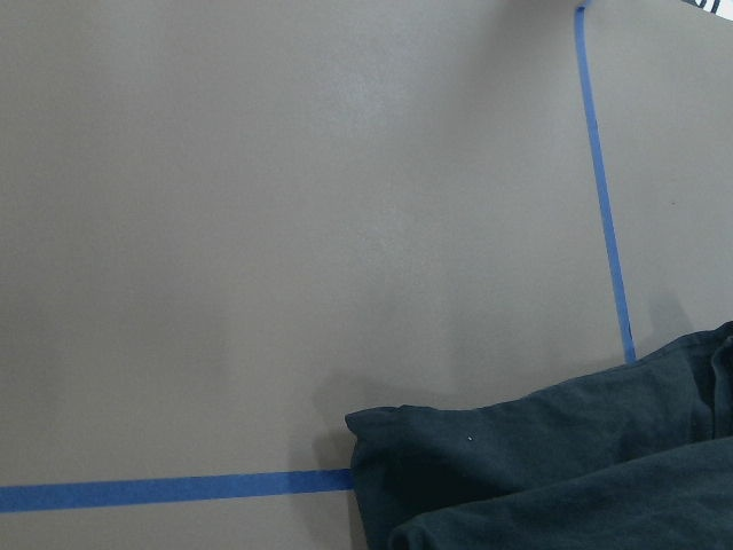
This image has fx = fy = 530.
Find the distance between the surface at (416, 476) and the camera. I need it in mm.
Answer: 264 mm or so.
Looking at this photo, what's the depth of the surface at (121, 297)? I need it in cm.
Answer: Depth: 24.5 cm.
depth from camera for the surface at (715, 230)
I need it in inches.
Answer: Somewhere near 16.6 in.
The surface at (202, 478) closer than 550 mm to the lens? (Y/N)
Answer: Y
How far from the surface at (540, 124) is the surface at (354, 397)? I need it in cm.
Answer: approx 23.7 cm
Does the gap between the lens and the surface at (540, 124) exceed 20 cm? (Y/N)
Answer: Y
